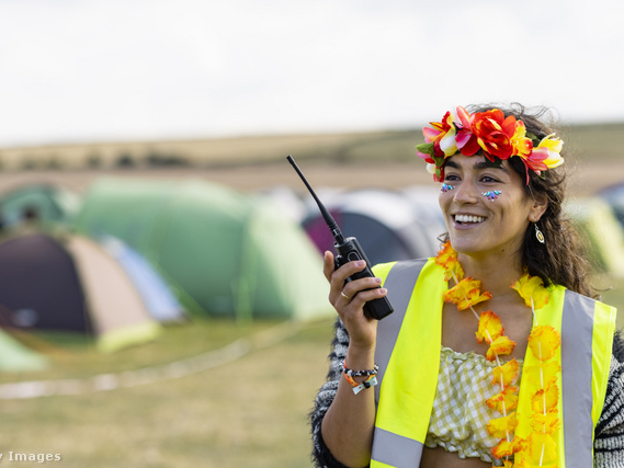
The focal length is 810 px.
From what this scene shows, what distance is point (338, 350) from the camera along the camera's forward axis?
7.43ft

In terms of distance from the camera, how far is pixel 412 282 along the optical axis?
2384mm

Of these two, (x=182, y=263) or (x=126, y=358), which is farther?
(x=182, y=263)

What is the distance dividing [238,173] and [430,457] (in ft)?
197

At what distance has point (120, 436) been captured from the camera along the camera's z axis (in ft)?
20.8

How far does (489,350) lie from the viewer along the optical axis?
2.19m

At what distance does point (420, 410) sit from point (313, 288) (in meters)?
10.1

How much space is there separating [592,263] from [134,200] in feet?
35.1

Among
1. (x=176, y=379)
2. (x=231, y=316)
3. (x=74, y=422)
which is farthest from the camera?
(x=231, y=316)

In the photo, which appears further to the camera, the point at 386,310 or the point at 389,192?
the point at 389,192

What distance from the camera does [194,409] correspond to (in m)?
7.14

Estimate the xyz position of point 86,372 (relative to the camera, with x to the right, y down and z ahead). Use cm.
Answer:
(-229, 140, 821)

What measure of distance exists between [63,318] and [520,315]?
785 centimetres

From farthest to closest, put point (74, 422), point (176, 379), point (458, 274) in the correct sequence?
point (176, 379)
point (74, 422)
point (458, 274)

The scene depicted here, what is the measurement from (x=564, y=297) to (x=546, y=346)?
0.20 metres

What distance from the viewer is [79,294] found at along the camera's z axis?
9.32 metres

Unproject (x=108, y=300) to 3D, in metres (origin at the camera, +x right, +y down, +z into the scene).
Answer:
(-2.39, 0.78, 9.48)

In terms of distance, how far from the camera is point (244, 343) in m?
9.93

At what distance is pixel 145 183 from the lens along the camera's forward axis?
1318 cm

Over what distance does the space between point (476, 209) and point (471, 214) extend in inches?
0.8

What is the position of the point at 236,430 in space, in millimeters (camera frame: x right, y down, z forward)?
(-615, 1596, 6592)

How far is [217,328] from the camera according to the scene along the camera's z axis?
35.4 ft

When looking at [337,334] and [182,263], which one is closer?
[337,334]
